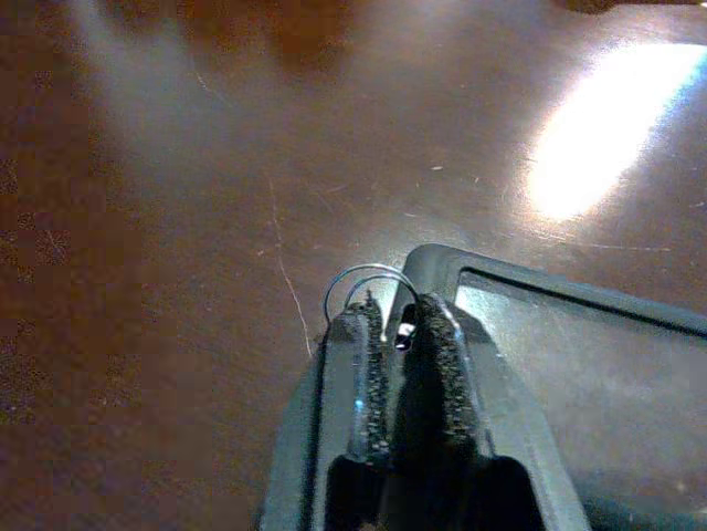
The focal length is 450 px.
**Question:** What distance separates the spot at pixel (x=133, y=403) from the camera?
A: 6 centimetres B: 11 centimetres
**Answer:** B

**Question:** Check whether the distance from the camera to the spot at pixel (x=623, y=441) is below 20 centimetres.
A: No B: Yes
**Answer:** B

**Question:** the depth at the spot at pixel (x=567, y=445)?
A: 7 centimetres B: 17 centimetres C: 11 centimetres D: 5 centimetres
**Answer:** C

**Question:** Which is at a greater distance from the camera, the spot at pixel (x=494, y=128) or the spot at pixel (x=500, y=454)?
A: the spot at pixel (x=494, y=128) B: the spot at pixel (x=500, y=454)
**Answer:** A

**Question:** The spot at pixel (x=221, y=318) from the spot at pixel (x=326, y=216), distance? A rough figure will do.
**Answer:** 5 centimetres

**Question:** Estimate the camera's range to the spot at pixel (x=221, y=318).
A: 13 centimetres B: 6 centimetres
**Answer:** A

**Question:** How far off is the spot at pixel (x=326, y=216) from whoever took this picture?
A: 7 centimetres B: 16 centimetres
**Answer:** B

